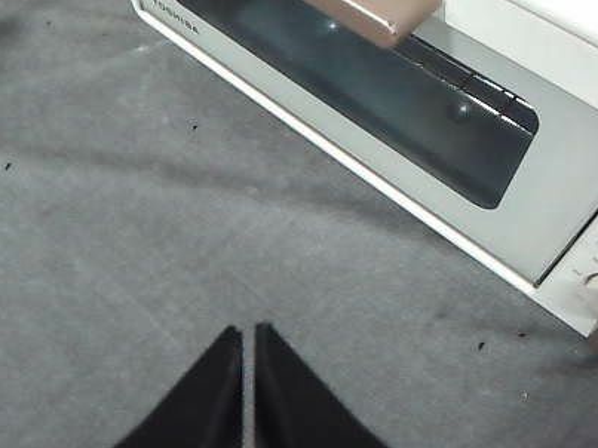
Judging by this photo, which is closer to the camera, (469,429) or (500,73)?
(500,73)

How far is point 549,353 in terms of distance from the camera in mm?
369

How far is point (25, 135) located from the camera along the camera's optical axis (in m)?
0.439

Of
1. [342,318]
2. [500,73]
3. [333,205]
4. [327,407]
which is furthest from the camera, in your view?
[333,205]

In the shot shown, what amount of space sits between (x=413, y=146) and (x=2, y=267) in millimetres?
254

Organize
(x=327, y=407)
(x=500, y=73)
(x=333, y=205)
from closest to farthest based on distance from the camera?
(x=327, y=407) → (x=500, y=73) → (x=333, y=205)

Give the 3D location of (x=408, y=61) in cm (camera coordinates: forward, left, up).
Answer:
(28.0, -4.6, 6.8)

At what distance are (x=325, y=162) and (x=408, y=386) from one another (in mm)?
143

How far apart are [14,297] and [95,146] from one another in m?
0.111

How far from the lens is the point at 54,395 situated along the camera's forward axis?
1.197ft

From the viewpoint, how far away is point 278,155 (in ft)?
1.399

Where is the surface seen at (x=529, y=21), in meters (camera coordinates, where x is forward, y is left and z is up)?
(0.215, -0.072, 0.064)

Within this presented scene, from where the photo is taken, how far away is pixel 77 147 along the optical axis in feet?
1.422

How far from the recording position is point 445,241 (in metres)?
0.398

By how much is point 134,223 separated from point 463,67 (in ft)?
0.756

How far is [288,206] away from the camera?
41.0cm

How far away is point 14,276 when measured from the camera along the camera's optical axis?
395mm

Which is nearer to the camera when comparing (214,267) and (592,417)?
(592,417)

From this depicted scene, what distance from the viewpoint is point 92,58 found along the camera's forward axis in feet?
1.526

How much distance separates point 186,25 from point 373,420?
260 mm

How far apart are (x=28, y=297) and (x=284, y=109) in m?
0.191

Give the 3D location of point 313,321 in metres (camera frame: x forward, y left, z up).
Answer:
(0.379, -0.008, -0.054)

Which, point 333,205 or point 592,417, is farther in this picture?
point 333,205
